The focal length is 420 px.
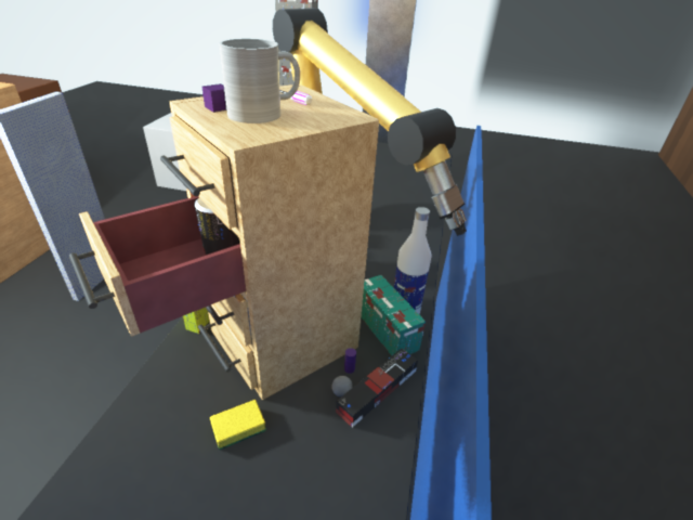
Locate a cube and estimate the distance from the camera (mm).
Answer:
(214, 98), 661 mm

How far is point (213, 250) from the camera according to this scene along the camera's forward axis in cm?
76.0

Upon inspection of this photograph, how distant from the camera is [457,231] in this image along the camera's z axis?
999 millimetres

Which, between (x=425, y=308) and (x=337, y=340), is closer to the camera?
(x=337, y=340)

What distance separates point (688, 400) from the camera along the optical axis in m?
2.036

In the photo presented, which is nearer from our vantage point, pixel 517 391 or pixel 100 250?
pixel 100 250

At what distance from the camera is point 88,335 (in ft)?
7.170

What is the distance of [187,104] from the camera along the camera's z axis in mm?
698

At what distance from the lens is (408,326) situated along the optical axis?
3.022 ft

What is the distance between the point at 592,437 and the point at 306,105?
1.916 meters

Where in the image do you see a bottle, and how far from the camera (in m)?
(414, 262), 0.959 m

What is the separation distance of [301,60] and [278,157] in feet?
2.364

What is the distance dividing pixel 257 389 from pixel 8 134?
5.846ft

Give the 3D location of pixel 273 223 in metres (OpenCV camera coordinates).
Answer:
(-0.113, -0.056, 0.652)

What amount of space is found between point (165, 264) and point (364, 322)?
1.637ft

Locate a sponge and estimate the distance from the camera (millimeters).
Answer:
(237, 424), 791 millimeters

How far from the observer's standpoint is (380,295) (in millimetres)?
1000

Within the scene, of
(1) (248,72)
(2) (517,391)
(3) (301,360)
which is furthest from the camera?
(2) (517,391)

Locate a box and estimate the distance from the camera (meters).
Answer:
[376,387], 0.858 meters

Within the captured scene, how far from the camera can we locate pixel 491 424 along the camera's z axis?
6.172 ft

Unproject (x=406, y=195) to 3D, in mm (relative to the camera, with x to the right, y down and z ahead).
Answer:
(231, -247, 1625)
